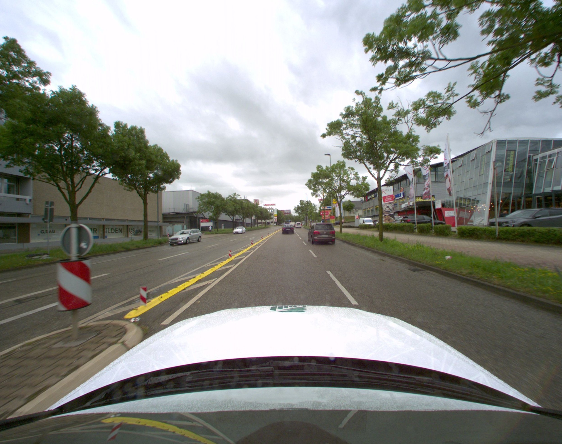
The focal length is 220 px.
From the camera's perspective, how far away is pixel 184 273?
754 centimetres

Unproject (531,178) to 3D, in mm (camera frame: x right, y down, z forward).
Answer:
(29589, -5084, 25434)

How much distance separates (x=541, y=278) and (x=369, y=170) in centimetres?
1002

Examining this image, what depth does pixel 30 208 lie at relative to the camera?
80.6 feet

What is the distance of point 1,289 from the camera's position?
687 centimetres

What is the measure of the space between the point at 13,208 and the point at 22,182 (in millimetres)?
3567

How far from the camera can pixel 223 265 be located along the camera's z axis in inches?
333

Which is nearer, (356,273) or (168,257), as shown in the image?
(356,273)

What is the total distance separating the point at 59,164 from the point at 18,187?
17249 mm

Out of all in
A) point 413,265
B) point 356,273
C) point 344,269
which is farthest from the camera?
point 413,265

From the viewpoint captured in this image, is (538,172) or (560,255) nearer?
(560,255)

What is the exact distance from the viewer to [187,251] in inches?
596

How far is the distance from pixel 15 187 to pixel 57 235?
7.07m

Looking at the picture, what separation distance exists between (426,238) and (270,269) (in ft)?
41.0

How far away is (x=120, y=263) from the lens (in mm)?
11060

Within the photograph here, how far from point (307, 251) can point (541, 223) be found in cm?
1306

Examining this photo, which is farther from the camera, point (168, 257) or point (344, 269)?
point (168, 257)

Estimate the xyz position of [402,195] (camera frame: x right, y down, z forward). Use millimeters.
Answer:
(28774, -6292, 51702)

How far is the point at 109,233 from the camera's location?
122 feet

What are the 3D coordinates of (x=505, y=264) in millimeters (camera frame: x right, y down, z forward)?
(6233, 1170, 5996)

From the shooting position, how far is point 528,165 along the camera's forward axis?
83.6 ft

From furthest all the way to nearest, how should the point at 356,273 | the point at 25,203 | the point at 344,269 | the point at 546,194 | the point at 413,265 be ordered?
the point at 25,203 → the point at 546,194 → the point at 413,265 → the point at 344,269 → the point at 356,273

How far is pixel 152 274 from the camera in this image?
7619 mm
